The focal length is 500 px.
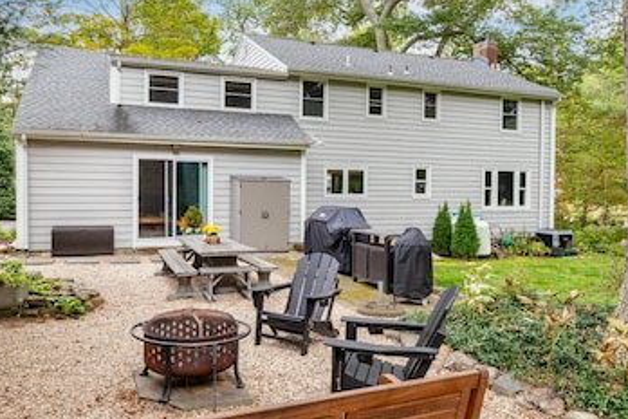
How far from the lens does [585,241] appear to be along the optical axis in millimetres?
15109

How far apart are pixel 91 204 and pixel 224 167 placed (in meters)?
3.04

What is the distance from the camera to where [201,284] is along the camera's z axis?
772 cm

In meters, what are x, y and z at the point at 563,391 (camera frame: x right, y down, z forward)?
(1.81, 1.31, 3.94)

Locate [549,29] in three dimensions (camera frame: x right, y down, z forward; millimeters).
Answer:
(9675, -7499, 20929)

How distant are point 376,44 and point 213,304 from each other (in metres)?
17.7

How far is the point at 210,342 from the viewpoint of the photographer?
3.72 meters

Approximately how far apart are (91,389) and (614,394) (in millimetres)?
3829

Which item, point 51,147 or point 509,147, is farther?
point 509,147

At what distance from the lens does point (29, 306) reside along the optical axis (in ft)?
19.8

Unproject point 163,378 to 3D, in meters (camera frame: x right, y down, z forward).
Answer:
(-1.30, 1.42, 4.33)

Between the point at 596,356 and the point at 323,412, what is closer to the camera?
the point at 323,412

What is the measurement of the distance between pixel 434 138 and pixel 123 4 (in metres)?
11.9

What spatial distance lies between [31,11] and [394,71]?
12.3 m

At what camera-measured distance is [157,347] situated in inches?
151

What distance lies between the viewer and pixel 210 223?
1166 centimetres

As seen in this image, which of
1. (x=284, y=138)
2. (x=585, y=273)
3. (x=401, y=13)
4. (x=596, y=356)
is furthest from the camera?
(x=401, y=13)

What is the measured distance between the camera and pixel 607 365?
3712mm

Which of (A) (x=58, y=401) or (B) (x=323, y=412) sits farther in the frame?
(A) (x=58, y=401)

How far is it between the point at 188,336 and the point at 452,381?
230 cm

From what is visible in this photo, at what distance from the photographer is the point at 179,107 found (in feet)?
39.3

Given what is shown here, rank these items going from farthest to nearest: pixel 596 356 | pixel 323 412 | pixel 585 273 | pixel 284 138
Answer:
pixel 284 138 > pixel 585 273 > pixel 596 356 > pixel 323 412

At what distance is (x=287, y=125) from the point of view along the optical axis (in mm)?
12680
